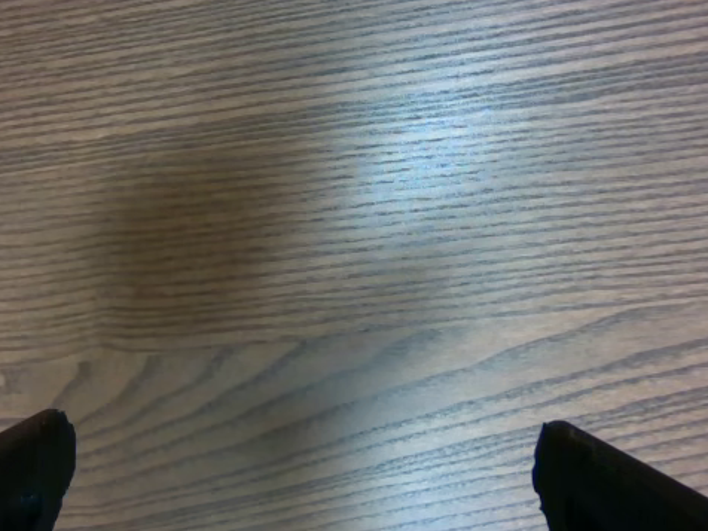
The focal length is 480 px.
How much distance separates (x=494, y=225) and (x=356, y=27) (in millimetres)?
90

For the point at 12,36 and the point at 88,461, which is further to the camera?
the point at 88,461

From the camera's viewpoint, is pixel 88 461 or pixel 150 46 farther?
pixel 88 461

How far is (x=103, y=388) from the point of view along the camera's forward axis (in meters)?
0.197

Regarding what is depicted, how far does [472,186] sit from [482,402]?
89 millimetres

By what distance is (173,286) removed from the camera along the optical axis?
0.190m

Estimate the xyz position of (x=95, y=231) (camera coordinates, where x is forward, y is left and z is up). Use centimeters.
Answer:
(18.4, 10.3, 1.4)

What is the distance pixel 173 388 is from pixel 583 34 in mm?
209

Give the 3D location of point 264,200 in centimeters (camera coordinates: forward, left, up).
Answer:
(18.5, 3.5, 2.5)

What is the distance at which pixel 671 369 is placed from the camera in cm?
20.7

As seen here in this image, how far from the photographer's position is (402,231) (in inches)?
7.50

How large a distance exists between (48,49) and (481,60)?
16.1 cm

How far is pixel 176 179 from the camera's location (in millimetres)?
182

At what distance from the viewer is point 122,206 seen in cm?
18.3

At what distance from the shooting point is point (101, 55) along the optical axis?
0.172m

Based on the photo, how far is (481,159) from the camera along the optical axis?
0.612 feet

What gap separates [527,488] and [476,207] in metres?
0.125

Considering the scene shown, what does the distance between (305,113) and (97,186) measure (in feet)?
0.283

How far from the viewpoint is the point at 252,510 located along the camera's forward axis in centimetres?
21.2

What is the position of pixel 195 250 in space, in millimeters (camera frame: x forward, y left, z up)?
(188, 63, 6)
